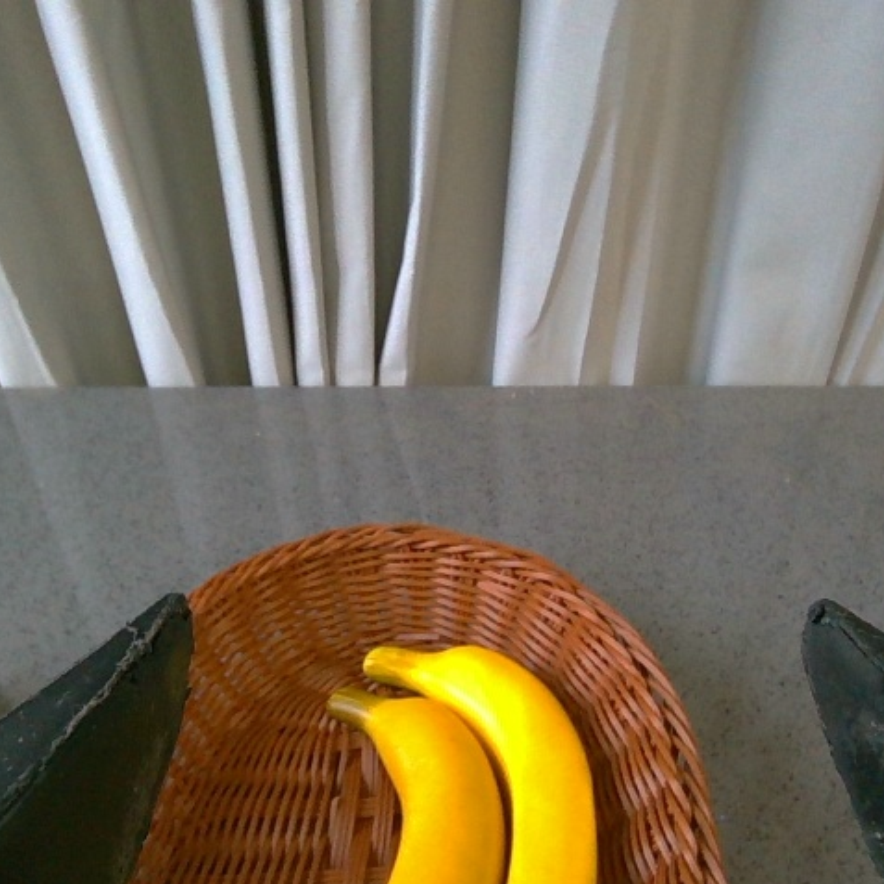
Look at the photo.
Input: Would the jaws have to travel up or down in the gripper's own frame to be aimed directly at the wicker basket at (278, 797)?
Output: down
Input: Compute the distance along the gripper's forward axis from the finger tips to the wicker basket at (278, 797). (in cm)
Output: approx. 12.8 cm
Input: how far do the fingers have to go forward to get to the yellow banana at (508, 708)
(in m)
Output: approx. 0.144 m
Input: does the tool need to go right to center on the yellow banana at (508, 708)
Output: yes
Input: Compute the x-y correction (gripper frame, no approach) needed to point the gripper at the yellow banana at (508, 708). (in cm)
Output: right 2.2 cm, then down 18.4 cm
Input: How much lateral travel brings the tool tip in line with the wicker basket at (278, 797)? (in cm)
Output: left 7.9 cm
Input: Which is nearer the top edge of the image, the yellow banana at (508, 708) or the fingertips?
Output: the fingertips
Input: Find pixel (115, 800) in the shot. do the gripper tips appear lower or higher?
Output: higher
